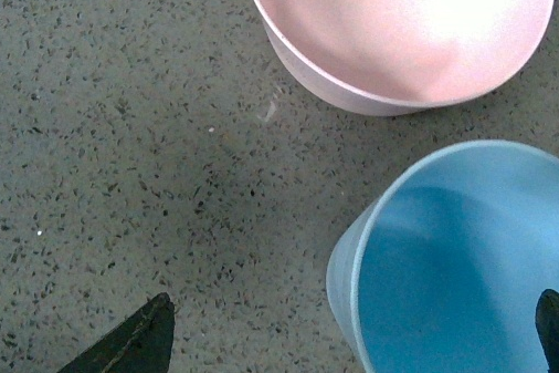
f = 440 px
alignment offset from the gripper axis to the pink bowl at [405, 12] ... Right 3.1 cm / up 4.6 cm.
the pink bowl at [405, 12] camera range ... 19.7 cm.
